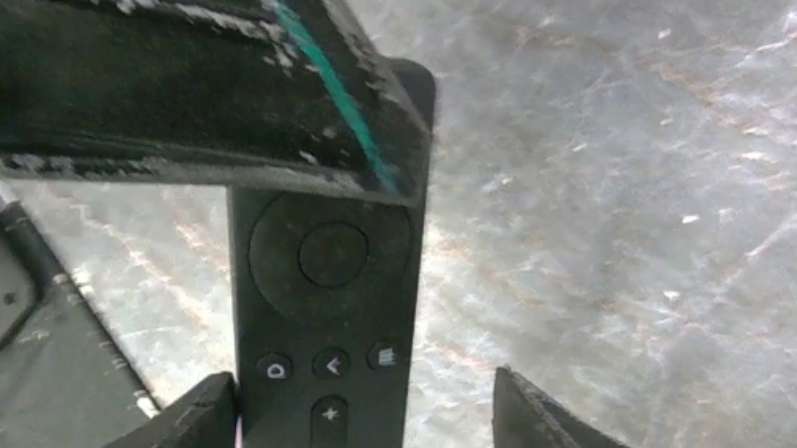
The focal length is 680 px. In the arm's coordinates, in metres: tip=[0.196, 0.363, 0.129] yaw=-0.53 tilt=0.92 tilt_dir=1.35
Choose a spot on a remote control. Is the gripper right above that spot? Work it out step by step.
Remote control: pixel (326, 251)
Going straight down, the gripper lands at: (365, 386)
Gap right in the image ~ 0.001 m
Gap up in the image ~ 0.028 m
Image right, in the arm's axes = (cos(yaw), sin(yaw)) = (cos(-0.53), sin(-0.53)) = (0.863, -0.506)
Image up, in the arm's axes = (-sin(yaw), cos(yaw)) = (0.506, 0.863)
Move = gap right * image right + gap up * image up = 0.001 * (0.863, -0.506) + 0.028 * (0.506, 0.863) = (0.015, 0.024) m
Target = tip + move = (0.196, 0.363) + (0.015, 0.024) = (0.211, 0.387) m
Length of the move = sqrt(0.015**2 + 0.024**2) = 0.028 m
Lined up (within 0.02 m)? 0.028 >= 0.02, so no
